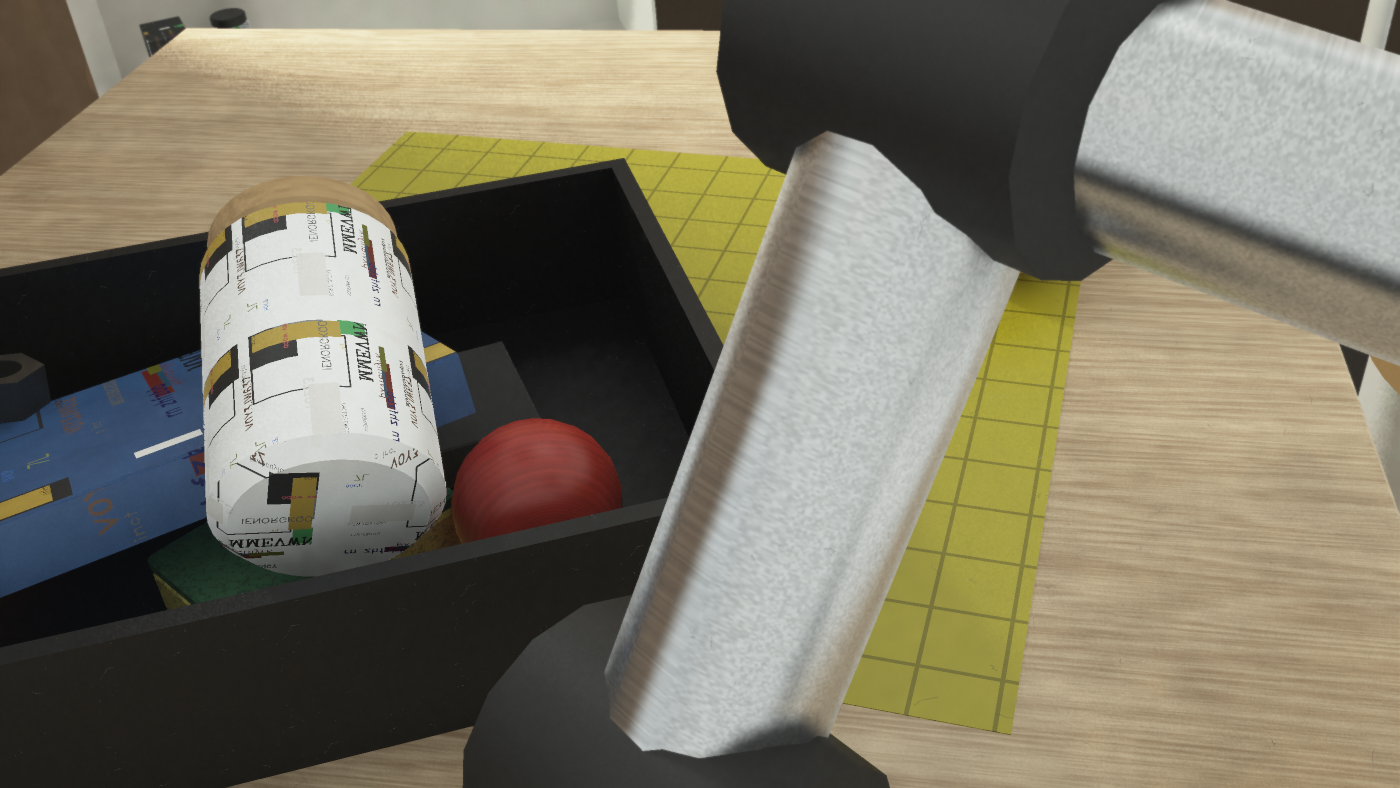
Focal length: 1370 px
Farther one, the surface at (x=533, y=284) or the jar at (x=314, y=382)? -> surface at (x=533, y=284)
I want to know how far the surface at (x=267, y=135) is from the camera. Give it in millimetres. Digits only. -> 887
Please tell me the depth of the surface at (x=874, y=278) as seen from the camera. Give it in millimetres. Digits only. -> 262
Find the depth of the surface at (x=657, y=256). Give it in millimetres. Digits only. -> 577
